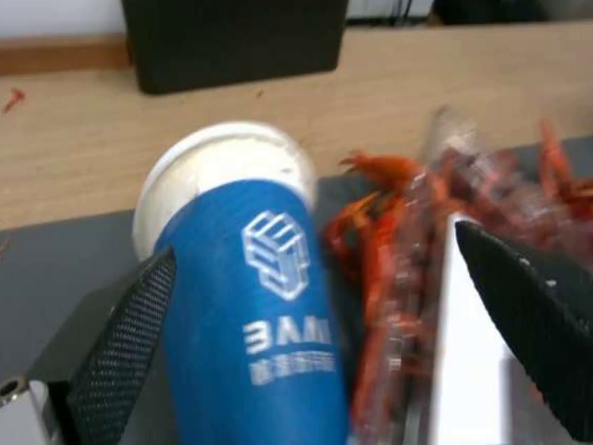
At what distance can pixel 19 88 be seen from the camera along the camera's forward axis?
0.31 m

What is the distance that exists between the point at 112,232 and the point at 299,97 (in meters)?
0.20

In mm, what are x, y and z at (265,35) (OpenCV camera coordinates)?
(-31, -136, 325)

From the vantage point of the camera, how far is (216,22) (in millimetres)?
298

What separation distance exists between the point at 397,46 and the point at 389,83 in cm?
8.9

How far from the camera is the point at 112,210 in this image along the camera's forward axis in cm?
22.9

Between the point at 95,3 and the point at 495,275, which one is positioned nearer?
the point at 495,275

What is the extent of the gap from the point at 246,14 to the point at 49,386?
292 mm

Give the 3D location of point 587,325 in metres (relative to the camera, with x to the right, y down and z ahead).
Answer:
(0.060, 0.016, 0.072)

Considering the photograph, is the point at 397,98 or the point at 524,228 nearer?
the point at 524,228

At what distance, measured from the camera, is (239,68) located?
0.33 metres

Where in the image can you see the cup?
(258, 324)

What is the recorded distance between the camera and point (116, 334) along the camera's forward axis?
0.08 metres

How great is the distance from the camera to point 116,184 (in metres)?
0.24

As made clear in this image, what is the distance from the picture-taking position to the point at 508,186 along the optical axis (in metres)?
0.20

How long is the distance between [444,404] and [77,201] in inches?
9.57

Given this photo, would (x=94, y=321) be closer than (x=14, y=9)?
Yes

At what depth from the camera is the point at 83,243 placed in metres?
0.21
